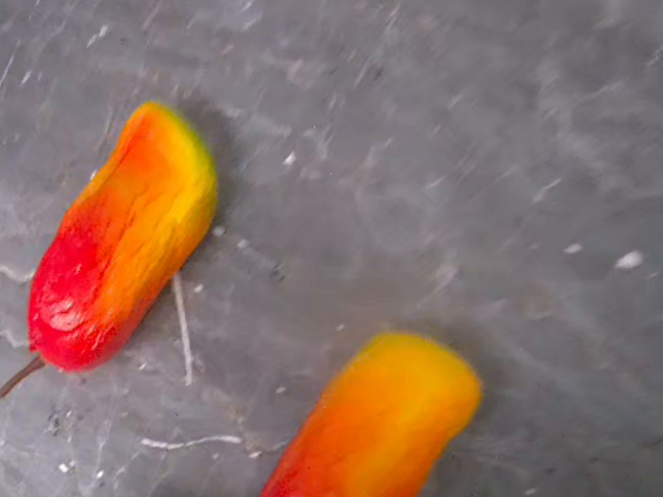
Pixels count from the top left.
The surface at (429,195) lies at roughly 237 mm from the camera.
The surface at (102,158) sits 235 mm from the camera.
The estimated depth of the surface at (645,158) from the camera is 245 mm.
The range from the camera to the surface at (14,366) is 208 mm.
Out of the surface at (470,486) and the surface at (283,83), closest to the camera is the surface at (470,486).
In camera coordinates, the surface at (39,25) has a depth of 252 mm.
